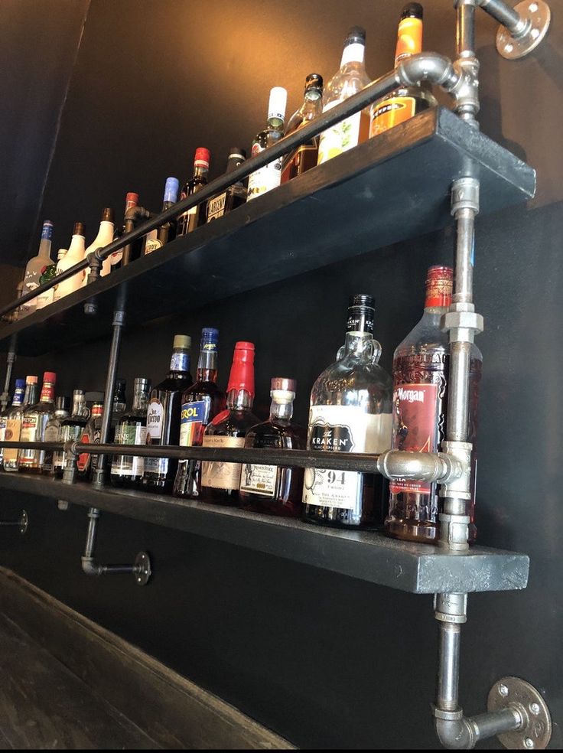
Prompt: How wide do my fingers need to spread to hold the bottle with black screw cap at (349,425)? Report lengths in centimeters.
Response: around 9.8cm

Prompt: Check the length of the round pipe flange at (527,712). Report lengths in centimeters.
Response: around 8.8cm

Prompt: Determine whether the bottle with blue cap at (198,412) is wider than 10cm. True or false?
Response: false

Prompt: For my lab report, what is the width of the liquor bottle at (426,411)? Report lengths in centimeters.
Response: around 9.2cm

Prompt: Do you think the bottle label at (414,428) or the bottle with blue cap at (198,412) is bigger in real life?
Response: the bottle with blue cap

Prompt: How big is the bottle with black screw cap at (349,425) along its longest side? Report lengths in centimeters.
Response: around 28.5cm

